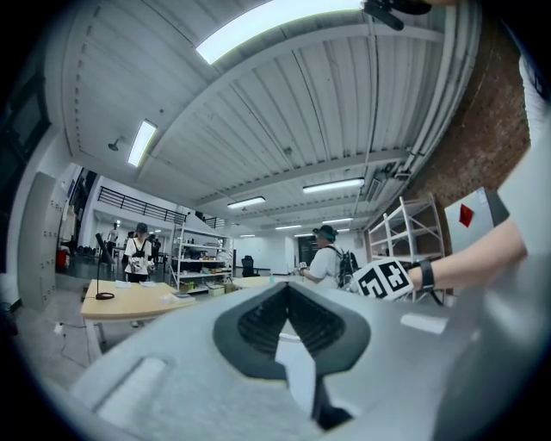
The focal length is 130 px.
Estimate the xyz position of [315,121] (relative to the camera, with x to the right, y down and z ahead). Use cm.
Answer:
(46.6, -123.5, 141.2)

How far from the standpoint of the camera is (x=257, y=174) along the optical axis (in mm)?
2559

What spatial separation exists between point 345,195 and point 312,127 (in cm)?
249.9

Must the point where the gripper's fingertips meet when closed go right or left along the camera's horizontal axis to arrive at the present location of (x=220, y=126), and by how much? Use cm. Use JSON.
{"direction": "left", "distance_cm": 78.3}

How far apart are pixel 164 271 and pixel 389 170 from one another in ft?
23.791

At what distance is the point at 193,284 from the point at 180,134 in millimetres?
3436

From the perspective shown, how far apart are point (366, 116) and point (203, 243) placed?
15.694 ft

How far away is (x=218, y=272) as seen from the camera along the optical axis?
11.710 ft

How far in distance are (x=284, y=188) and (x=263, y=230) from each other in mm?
2012

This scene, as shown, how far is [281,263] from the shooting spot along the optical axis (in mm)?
4348

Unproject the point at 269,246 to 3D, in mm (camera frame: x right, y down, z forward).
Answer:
(-371, 1059, 4620)

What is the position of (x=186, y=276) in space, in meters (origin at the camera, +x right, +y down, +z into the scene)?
(-2.275, 1.455, 2.611)

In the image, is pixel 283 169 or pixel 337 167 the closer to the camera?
pixel 337 167

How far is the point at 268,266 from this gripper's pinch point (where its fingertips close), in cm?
470.4

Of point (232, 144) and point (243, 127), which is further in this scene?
point (232, 144)

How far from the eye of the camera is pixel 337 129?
1496 millimetres

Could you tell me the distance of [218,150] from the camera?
6.029 ft

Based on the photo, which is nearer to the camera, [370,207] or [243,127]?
[243,127]

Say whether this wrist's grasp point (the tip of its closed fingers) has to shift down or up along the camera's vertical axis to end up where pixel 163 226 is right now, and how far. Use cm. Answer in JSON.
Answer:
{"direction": "down", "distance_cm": 43.5}

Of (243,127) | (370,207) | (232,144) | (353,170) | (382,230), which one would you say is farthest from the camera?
(370,207)

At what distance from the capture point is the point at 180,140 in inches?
59.77

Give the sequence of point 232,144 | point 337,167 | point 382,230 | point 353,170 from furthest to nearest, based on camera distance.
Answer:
point 382,230 > point 353,170 > point 337,167 > point 232,144

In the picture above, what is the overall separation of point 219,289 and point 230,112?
389.9 centimetres

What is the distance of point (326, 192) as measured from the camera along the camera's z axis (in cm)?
328.9

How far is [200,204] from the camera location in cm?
349.8

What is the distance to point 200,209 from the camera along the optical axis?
3.831m

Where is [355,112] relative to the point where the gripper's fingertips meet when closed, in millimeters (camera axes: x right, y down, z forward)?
(937, -1354, 1082)
